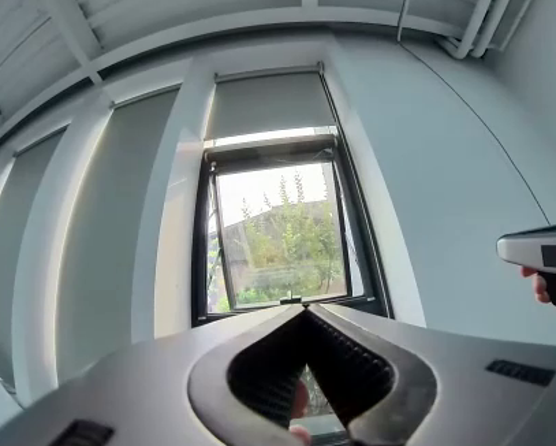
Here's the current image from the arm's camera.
The spot at 262,43 from the grey panel at 272,106, distance, in cm? Tell me briefly.
~48.6 cm
What's the camera's distance to the grey panel at 272,106, in cm? Answer in a sentence.
That's 110.6 cm.
depth from camera for the spot at 129,101
In cm, please. Tell me briefly.
Roughly 129.7 cm from the viewpoint.
depth from camera for the spot at 268,12
In cm, please. Answer in a sentence.
Its depth is about 92.6 cm.
how far away is the spot at 403,140 from the camera in this shot
In cm, please. Answer in a sentence.
The spot at 403,140 sits about 66.9 cm away.
Which one is less deep in the scene, the spot at 414,188 or the spot at 392,19? Tell me briefly.
The spot at 414,188.
what is distance of the spot at 287,130 to the camera
In cm, please. Answer in a sentence.
Its depth is about 101.9 cm.
